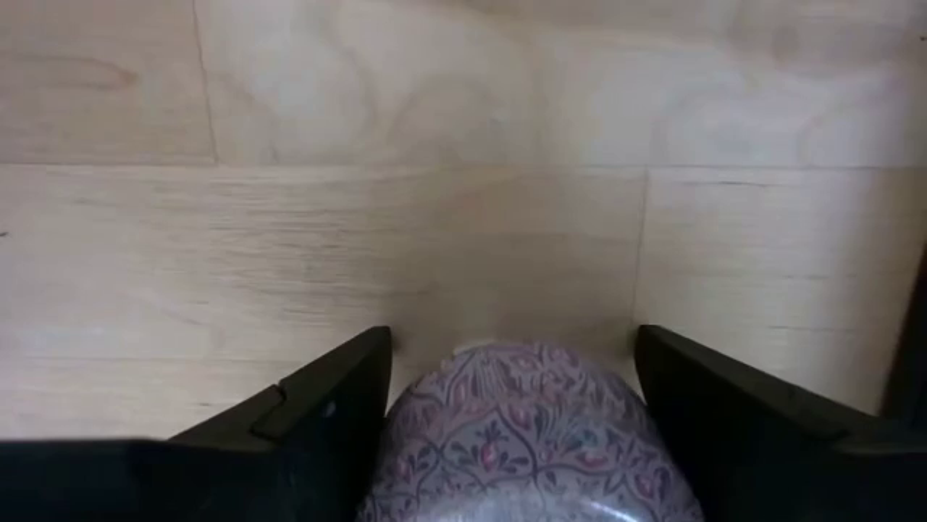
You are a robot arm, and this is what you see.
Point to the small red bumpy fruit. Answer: not in this picture
Is there a patterned lavender puck in view? Answer: yes
